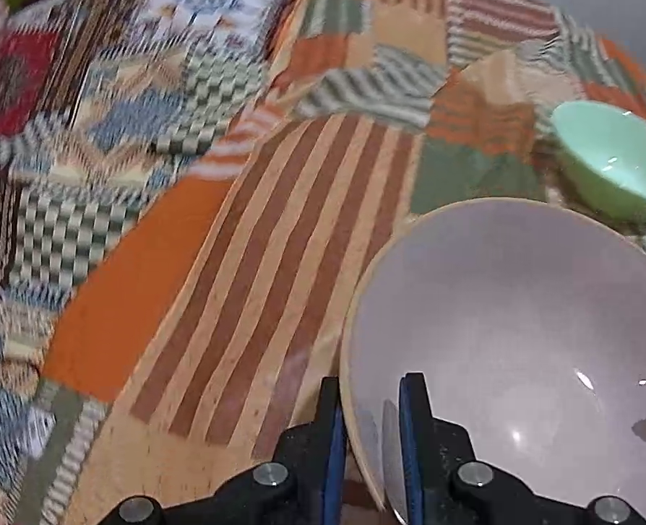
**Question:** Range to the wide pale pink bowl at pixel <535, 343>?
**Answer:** 16 cm.

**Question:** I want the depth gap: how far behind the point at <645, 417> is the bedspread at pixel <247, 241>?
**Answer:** 14 cm.

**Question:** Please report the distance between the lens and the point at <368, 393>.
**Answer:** 12 cm.

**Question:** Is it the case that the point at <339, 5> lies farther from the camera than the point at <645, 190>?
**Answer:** Yes.

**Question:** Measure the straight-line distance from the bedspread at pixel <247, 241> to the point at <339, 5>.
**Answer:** 48 cm.

